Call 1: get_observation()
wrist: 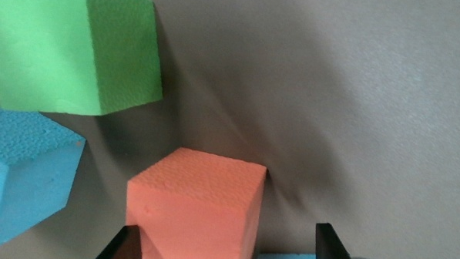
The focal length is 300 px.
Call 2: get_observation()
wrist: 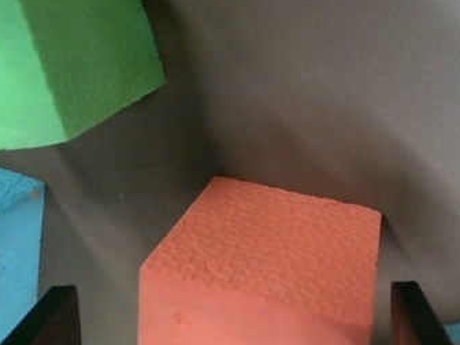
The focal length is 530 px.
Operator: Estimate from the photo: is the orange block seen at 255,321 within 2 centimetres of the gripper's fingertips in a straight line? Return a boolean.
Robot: False
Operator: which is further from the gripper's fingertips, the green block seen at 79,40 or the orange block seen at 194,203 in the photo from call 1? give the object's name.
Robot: The green block.
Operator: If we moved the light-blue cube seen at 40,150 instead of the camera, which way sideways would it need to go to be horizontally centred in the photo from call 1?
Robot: Right.
